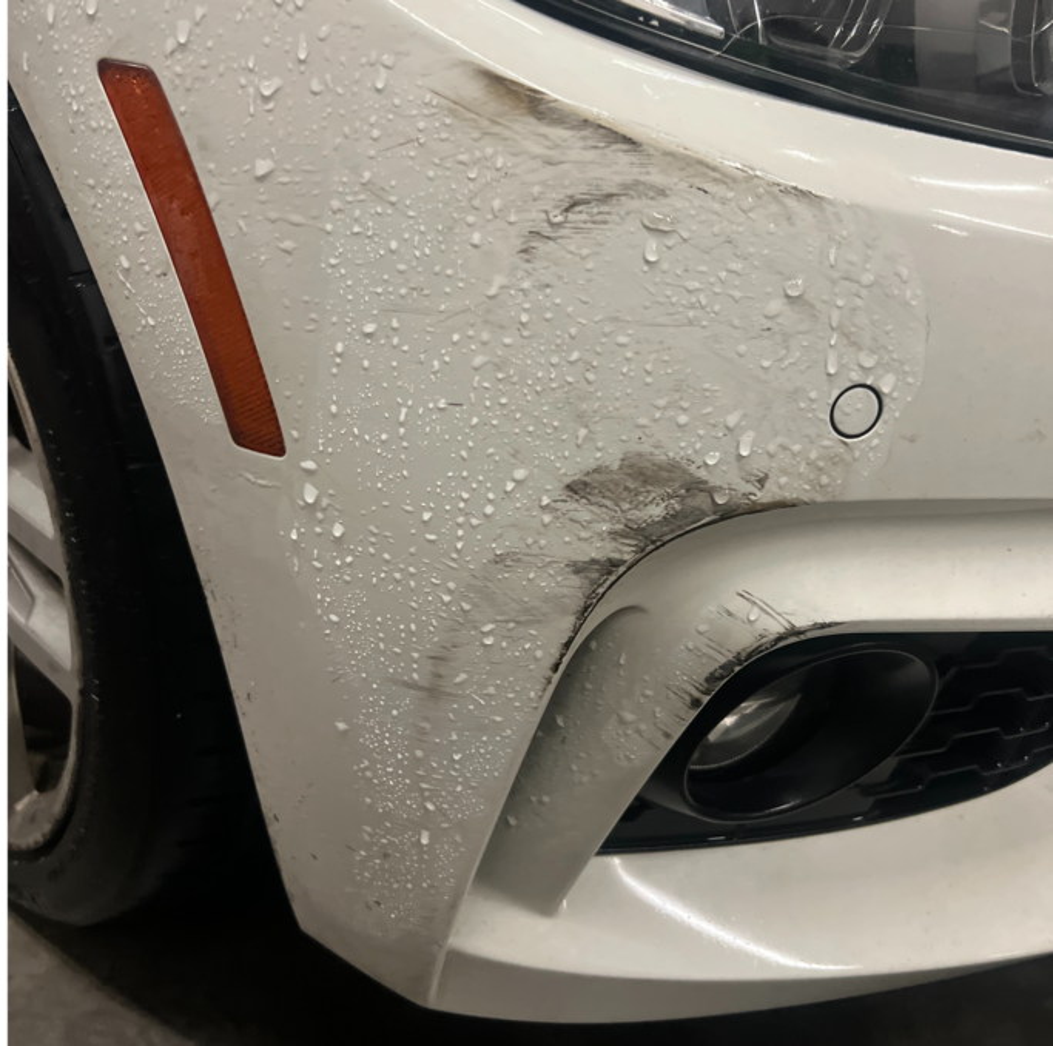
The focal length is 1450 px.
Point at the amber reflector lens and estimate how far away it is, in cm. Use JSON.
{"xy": [195, 253], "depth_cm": 58.7}
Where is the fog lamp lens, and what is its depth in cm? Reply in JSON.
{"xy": [743, 730], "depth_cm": 72.5}
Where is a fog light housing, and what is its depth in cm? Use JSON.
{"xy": [794, 732], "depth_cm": 72.0}
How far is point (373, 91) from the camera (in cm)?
55.2
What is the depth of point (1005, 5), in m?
0.600
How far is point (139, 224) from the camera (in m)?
0.594
